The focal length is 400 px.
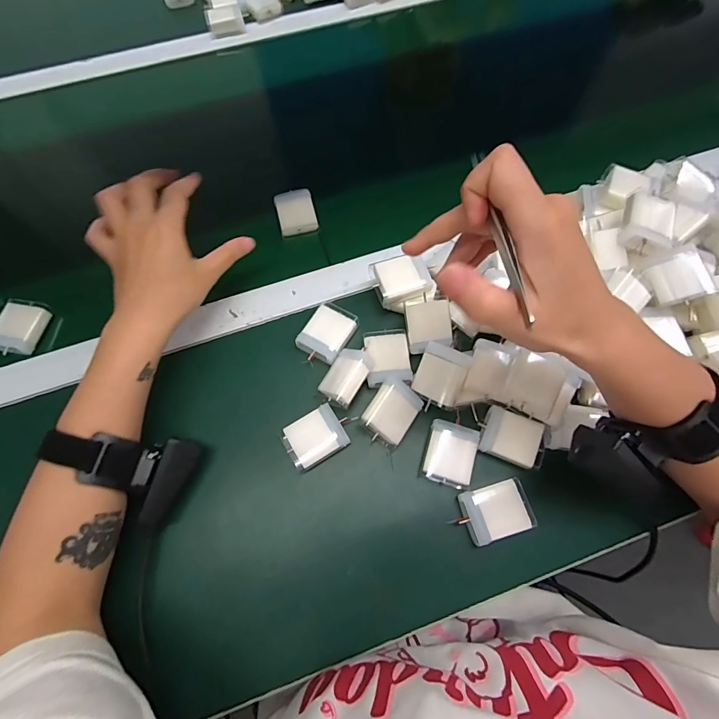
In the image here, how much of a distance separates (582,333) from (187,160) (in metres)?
1.36

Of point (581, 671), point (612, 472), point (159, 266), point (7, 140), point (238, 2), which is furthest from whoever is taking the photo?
point (7, 140)

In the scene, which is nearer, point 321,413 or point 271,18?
point 321,413

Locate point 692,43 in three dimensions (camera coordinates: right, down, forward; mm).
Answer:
(912, -867, 1098)

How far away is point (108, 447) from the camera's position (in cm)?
28.2

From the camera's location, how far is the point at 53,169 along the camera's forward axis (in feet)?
4.11

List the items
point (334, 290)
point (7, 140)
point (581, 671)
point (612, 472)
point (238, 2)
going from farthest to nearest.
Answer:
point (7, 140) → point (238, 2) → point (334, 290) → point (612, 472) → point (581, 671)

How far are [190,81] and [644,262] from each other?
49.00 inches

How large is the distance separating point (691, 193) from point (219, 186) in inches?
49.81

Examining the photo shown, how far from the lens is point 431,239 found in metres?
0.26

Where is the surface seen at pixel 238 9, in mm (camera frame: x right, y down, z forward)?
(-172, -497, 565)

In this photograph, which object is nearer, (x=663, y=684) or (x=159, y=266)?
(x=663, y=684)

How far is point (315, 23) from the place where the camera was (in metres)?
0.61

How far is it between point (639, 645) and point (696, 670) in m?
0.04

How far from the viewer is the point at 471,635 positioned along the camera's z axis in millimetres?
335

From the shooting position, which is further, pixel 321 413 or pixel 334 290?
pixel 334 290

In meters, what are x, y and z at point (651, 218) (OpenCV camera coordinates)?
(0.258, -0.124, 0.353)

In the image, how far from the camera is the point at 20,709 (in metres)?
0.19

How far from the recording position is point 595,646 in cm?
27.6

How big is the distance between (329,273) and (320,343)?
0.09 meters

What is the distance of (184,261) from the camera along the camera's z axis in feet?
1.09

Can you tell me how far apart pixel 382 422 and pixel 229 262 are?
0.20 m

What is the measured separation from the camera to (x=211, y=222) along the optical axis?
1.37 m
